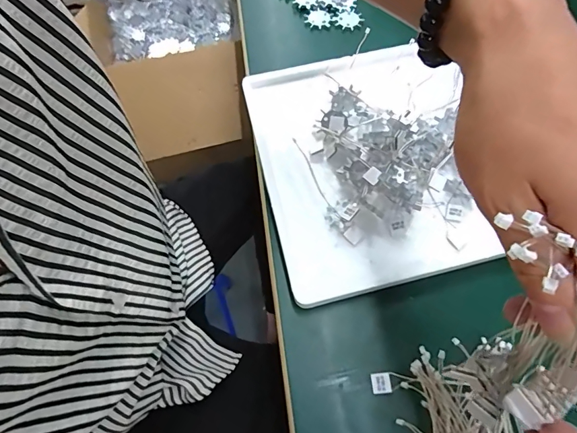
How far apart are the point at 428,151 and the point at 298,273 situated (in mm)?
182

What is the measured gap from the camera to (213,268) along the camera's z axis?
622 millimetres

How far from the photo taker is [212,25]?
1.02 metres

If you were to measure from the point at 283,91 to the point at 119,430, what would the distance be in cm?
39.8

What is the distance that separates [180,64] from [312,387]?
2.291 feet

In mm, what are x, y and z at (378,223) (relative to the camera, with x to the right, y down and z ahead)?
(88, 6, 386)

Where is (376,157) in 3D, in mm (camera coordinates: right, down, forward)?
(90, -60, 405)

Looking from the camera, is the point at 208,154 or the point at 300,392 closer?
the point at 300,392

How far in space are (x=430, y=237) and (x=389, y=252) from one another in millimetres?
43

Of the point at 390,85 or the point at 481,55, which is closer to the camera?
the point at 481,55

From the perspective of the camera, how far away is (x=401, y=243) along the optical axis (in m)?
0.38

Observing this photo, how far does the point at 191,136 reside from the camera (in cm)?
82.3

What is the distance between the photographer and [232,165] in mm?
813

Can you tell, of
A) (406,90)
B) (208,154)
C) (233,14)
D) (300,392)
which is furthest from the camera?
(233,14)

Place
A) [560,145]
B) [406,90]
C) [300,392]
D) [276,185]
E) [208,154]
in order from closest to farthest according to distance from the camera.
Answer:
1. [560,145]
2. [300,392]
3. [276,185]
4. [406,90]
5. [208,154]

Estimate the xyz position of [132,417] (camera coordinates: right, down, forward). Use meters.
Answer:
(-0.157, 0.204, 0.420)

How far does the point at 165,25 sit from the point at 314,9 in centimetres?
61.0

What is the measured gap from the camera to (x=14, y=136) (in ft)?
0.72

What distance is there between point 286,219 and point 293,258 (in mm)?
42

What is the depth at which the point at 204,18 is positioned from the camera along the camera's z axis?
103.4 centimetres

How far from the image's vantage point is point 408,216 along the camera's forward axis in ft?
1.23

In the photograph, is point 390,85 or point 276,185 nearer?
point 276,185

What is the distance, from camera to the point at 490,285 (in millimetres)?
379
